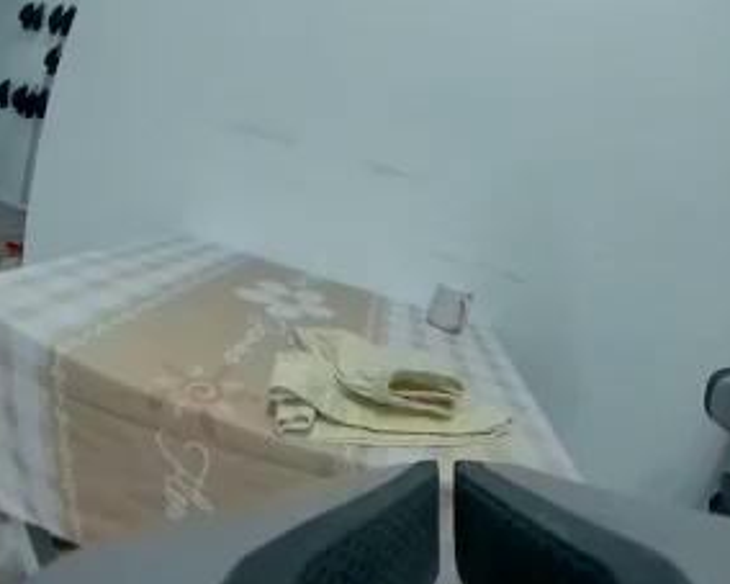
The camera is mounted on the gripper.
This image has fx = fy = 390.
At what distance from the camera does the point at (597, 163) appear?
802 mm.
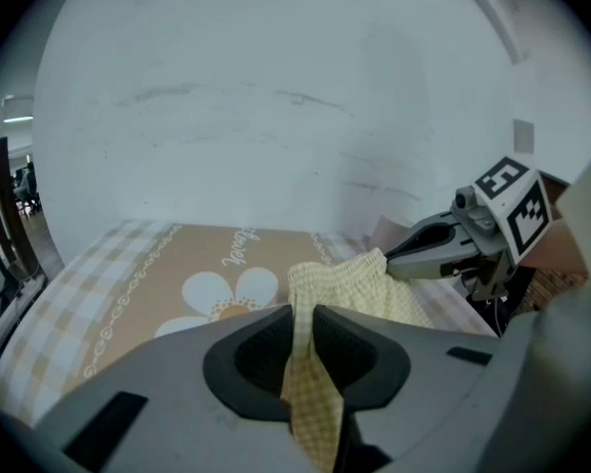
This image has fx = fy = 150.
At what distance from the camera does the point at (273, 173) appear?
302 mm.
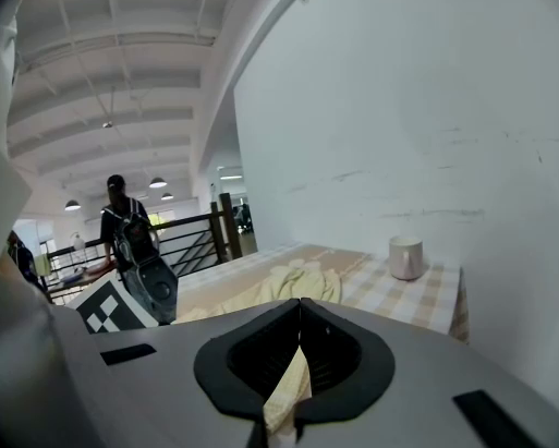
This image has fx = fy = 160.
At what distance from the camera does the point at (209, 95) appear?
1920 mm.
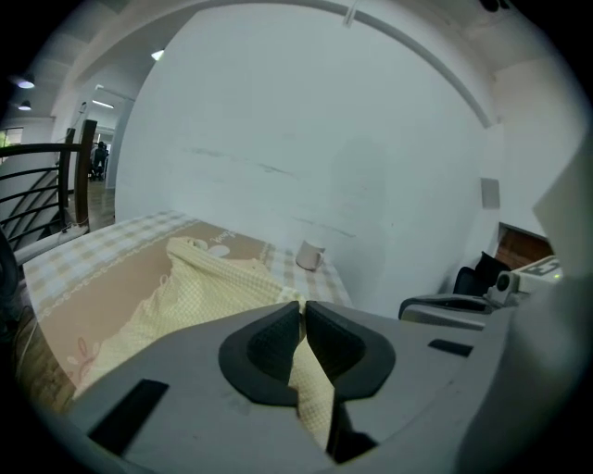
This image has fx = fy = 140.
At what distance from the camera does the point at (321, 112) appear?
426 mm.
